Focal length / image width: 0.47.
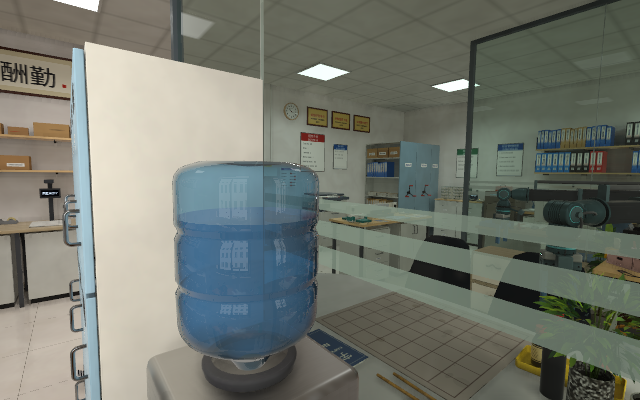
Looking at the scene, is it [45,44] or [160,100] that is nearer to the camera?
[160,100]

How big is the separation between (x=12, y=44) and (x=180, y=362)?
4574 mm

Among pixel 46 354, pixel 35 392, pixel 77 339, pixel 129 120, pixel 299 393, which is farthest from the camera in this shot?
pixel 77 339

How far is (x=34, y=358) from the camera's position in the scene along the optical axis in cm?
229.6

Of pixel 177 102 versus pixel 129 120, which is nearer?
pixel 129 120

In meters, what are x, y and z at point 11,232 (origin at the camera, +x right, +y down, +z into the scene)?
(-2.956, 0.311, 3.037)

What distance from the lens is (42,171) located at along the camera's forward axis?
3.41 meters

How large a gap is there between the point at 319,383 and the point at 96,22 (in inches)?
159.59

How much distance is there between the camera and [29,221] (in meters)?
3.58

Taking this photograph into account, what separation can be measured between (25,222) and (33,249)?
22.70 inches

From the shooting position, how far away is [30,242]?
3.16 metres

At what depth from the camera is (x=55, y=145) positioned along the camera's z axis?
12.119 ft

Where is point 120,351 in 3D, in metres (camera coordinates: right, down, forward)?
(-0.451, 0.342, 0.716)

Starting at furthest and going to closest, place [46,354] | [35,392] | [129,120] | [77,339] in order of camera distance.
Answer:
[77,339] > [46,354] > [35,392] > [129,120]

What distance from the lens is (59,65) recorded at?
3.65m

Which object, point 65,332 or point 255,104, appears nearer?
point 255,104

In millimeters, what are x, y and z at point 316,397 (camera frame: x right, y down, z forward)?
(-6, 346, 555)

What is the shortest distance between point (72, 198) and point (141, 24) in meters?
2.20

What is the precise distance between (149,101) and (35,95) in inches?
160.64

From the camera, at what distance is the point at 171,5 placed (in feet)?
5.33

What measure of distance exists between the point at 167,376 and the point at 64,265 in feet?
12.03

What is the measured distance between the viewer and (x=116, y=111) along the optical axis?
2.225ft

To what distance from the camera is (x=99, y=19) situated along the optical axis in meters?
3.13
